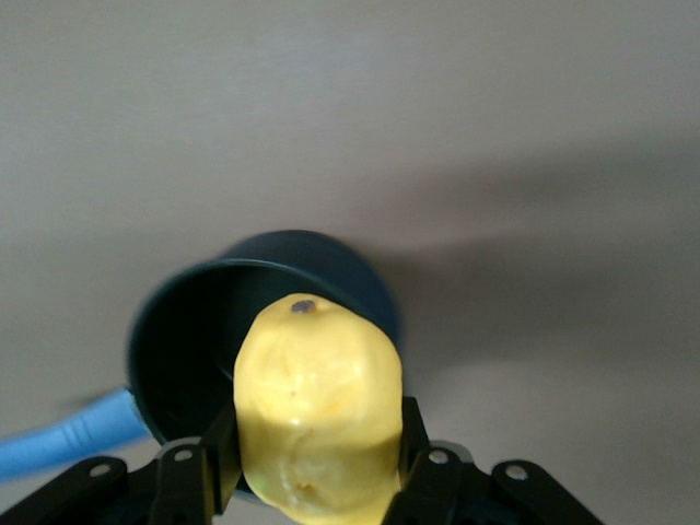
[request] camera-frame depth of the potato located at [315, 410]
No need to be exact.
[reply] About 124 mm.
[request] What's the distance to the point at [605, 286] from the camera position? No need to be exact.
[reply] About 281 mm.
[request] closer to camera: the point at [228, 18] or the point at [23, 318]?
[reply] The point at [228, 18].
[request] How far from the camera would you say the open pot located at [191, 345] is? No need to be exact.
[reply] About 314 mm.
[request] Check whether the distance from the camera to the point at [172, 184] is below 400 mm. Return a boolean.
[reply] True
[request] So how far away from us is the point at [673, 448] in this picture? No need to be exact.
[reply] About 310 mm.
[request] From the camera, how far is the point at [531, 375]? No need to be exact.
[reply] About 310 mm.
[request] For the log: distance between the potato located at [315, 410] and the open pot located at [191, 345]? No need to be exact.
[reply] About 220 mm.
